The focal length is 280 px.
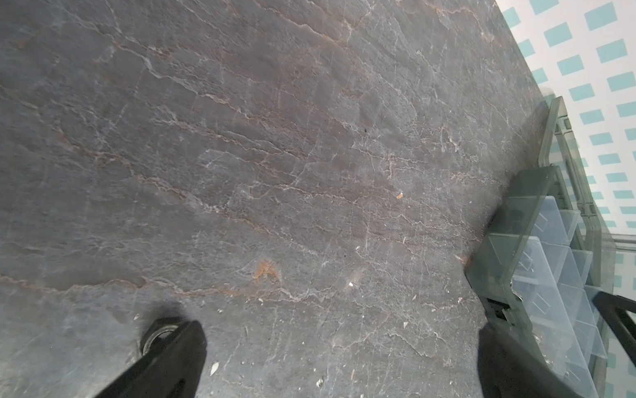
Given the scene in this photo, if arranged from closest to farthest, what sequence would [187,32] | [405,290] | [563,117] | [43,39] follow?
[43,39] < [187,32] < [405,290] < [563,117]

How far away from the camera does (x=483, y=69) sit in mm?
344

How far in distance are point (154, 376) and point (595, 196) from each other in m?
0.878

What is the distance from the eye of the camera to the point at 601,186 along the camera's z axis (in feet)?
1.897

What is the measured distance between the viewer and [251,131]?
19.0 centimetres

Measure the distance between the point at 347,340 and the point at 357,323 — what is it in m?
0.014

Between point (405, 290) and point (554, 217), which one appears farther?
point (554, 217)

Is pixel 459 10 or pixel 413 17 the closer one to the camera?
pixel 413 17

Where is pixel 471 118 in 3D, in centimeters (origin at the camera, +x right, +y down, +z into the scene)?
(19.2, -9.4, 32.6)

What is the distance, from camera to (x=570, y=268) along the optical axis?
1.129 feet

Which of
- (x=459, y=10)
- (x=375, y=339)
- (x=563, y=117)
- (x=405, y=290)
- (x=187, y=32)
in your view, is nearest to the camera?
(x=187, y=32)

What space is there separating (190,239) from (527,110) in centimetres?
49.7

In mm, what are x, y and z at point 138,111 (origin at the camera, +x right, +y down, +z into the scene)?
(-99, -46, 159)

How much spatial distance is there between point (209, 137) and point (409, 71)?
20.5 cm

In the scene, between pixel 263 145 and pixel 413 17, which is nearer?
pixel 263 145

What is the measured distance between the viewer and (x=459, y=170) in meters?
0.311

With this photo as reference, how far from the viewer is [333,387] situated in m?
0.220

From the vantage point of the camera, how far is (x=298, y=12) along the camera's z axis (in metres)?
0.208

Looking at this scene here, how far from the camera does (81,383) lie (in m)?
0.148

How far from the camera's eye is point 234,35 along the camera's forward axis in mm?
184

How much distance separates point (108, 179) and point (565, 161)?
64.0 centimetres

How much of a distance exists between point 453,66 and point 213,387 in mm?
362

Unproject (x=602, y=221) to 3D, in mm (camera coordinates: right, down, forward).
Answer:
(660, 48, 597)
